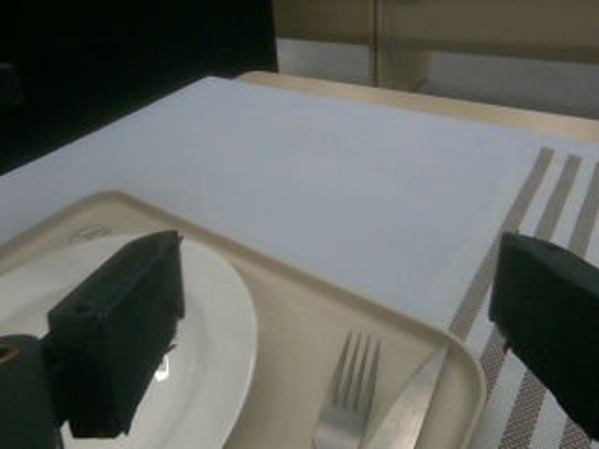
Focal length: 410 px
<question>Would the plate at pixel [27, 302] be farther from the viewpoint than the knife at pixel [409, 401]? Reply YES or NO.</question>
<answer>YES.</answer>
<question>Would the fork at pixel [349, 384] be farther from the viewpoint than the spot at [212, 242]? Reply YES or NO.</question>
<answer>NO.</answer>
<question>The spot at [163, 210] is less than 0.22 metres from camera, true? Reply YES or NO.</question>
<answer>NO.</answer>
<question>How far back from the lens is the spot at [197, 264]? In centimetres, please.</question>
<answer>27.6 centimetres.</answer>
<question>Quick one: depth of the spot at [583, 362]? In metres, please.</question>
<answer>0.070 metres.</answer>
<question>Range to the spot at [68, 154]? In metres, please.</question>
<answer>0.483 metres.</answer>
